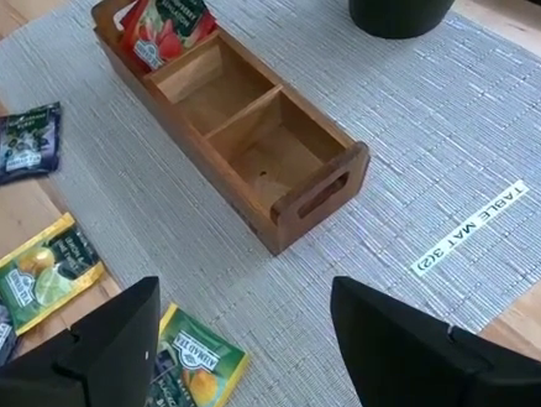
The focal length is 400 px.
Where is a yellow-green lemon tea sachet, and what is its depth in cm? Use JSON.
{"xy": [52, 267], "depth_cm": 29.9}
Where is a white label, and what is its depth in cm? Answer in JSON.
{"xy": [516, 191], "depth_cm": 26.6}
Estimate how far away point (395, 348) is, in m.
0.075
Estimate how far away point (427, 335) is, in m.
0.070
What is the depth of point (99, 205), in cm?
31.8
